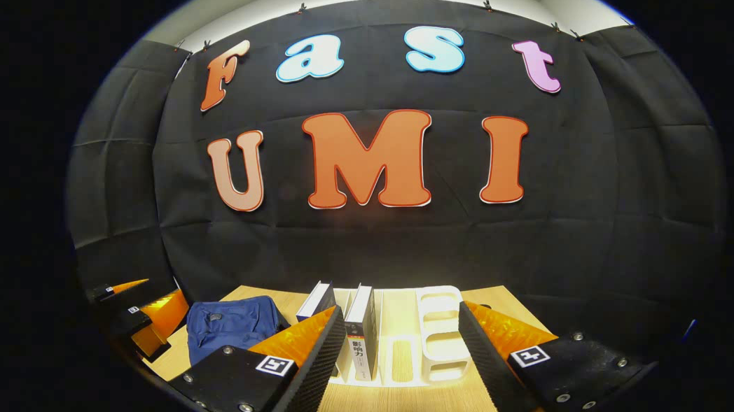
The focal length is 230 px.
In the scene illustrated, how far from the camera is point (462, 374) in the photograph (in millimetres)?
304

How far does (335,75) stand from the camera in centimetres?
57.1

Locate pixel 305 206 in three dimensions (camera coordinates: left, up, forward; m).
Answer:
(0.191, -0.002, 0.685)

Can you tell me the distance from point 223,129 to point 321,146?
39.4 cm

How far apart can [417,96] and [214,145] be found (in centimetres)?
70.6

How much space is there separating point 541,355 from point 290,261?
0.811 m

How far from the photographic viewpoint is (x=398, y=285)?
0.754m

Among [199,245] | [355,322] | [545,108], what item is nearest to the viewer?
[355,322]

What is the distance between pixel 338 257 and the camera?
2.414 ft

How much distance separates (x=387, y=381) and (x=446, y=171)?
2.126 ft

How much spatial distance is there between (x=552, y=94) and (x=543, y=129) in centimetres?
18.3

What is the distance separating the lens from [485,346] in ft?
0.258

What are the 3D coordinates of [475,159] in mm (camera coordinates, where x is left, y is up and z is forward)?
(-309, 157, 587)

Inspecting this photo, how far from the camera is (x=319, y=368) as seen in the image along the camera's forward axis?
0.081 m

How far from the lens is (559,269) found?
62.8 centimetres

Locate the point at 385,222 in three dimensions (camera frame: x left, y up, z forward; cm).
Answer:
(-5.5, -5.5, 67.4)

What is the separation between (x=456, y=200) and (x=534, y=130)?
0.380 metres

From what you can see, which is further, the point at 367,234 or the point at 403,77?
the point at 367,234

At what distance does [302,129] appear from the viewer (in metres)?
0.616

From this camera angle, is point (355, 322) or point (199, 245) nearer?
point (355, 322)

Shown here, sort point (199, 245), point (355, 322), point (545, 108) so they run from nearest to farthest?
point (355, 322) → point (545, 108) → point (199, 245)

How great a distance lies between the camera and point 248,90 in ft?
1.960

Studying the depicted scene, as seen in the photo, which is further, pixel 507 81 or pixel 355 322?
pixel 507 81
